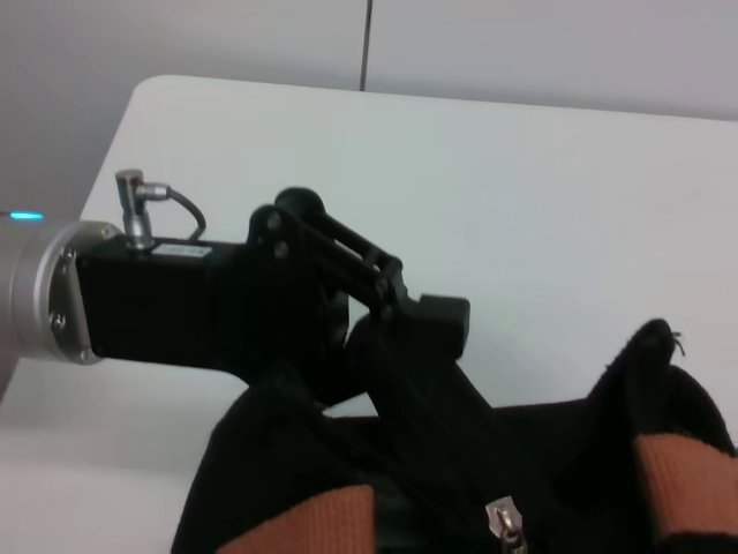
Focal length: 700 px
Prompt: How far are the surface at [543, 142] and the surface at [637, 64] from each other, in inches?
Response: 4.5 in

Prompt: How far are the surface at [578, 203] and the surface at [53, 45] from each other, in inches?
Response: 18.5 in

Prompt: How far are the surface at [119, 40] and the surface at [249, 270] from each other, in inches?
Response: 19.2 in

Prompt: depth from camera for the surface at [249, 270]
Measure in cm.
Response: 21.0 cm

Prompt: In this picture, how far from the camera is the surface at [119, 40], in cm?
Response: 61.2 cm

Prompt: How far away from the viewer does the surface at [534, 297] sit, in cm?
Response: 45.8 cm

